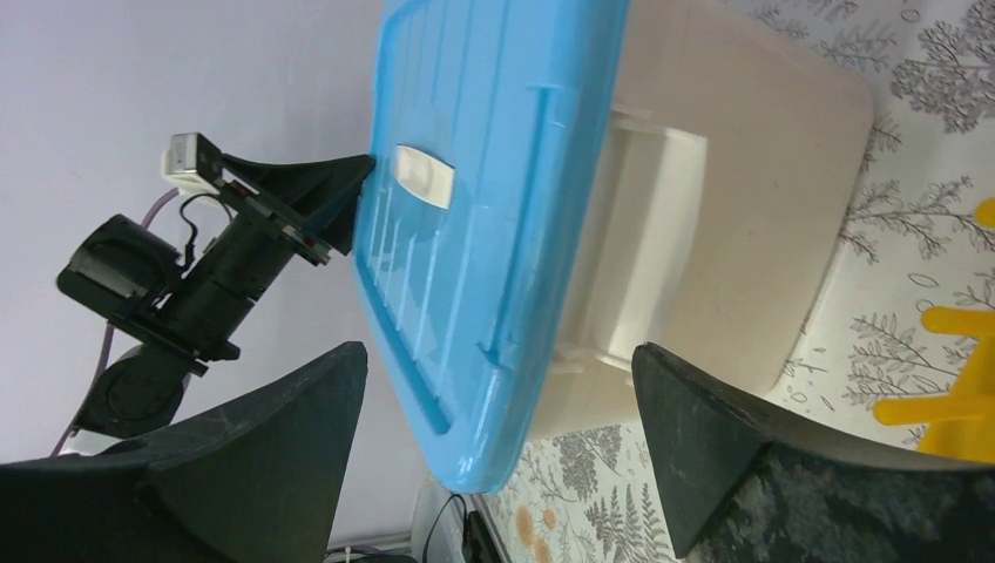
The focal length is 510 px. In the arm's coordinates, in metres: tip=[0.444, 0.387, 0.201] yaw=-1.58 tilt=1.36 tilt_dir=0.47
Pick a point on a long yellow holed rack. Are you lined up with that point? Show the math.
Long yellow holed rack: pixel (959, 436)
Where the gripper would land if lowered vertically: (886, 357)
Error right in the image ≈ 0.029 m
Error up in the image ≈ -0.032 m
Image right, in the arm's axes = (cos(yaw), sin(yaw)) = (cos(-1.58), sin(-1.58)) = (-0.009, -1.000)
Image up, in the arm's axes = (-sin(yaw), cos(yaw)) = (1.000, -0.009)
Move = error right · image right + error up · image up = 0.029 · (-0.009, -1.000) + (-0.032) · (1.000, -0.009) = (-0.032, -0.029) m
Target = tip + move = (0.444, 0.387) + (-0.032, -0.029) = (0.412, 0.358) m
Length of the move = √((-0.032)² + (-0.029)²) = 0.043 m
Lined up (within 0.02 m)? 0.043 ≥ 0.02, so no
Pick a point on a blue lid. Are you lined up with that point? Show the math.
Blue lid: pixel (495, 67)
Where the gripper would land if lowered vertically: (886, 357)
Error right in the image ≈ -0.023 m
Error up in the image ≈ 0.108 m
Image right, in the arm's axes = (cos(yaw), sin(yaw)) = (cos(-1.58), sin(-1.58)) = (-0.009, -1.000)
Image up, in the arm's axes = (-sin(yaw), cos(yaw)) = (1.000, -0.009)
Move = error right · image right + error up · image up = -0.023 · (-0.009, -1.000) + 0.108 · (1.000, -0.009) = (0.108, 0.022) m
Target = tip + move = (0.444, 0.387) + (0.108, 0.022) = (0.552, 0.409) m
Length of the move = √(0.108² + 0.022²) = 0.110 m
Lined up (within 0.02 m)? 0.110 ≥ 0.02, so no
